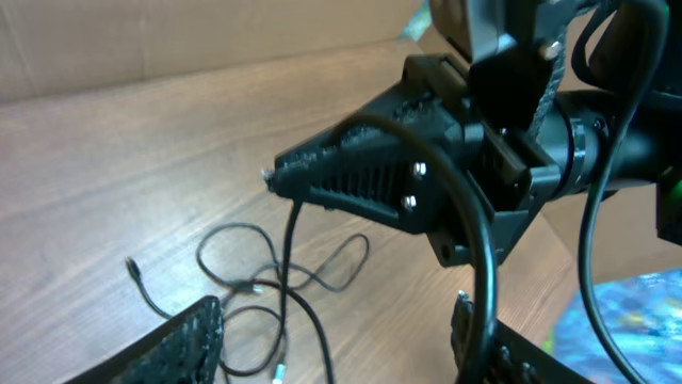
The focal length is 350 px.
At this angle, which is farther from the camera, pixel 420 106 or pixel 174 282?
pixel 174 282

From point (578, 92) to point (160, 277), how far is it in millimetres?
501

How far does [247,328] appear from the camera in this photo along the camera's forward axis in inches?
19.31

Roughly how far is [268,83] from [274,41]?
0.085m

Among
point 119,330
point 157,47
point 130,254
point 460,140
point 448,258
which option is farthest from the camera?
point 157,47

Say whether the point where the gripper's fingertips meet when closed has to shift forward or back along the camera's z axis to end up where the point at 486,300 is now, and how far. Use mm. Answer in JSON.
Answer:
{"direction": "back", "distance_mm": 19}

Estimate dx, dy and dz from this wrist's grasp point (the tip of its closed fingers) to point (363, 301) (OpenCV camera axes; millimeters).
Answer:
(37, 150, 491)

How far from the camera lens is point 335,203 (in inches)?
6.49

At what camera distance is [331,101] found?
755 millimetres

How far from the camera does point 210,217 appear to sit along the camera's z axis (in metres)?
0.535

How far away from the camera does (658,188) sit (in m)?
0.182

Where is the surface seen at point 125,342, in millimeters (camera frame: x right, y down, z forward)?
(-268, 186, 423)

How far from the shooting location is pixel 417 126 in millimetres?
142

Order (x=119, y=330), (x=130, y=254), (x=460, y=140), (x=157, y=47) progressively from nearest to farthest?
1. (x=460, y=140)
2. (x=119, y=330)
3. (x=130, y=254)
4. (x=157, y=47)

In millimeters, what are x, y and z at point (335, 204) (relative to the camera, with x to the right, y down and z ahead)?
(-3, 6, 166)

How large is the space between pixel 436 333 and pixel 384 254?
0.168m

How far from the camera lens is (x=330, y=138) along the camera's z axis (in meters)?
0.152

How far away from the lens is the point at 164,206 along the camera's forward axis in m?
0.512

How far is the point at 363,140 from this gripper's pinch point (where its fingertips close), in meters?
0.076

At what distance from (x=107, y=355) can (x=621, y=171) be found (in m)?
0.526

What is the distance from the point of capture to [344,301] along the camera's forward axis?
1.872 feet

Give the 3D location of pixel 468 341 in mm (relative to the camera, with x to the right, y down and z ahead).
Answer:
(29, 35, 80)

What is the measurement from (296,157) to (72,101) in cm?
54.6

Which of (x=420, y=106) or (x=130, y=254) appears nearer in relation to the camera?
(x=420, y=106)

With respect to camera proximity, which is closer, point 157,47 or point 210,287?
point 210,287

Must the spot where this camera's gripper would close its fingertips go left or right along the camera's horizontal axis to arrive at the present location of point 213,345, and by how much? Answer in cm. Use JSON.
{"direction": "left", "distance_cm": 3.2}

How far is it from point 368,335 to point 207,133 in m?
0.433
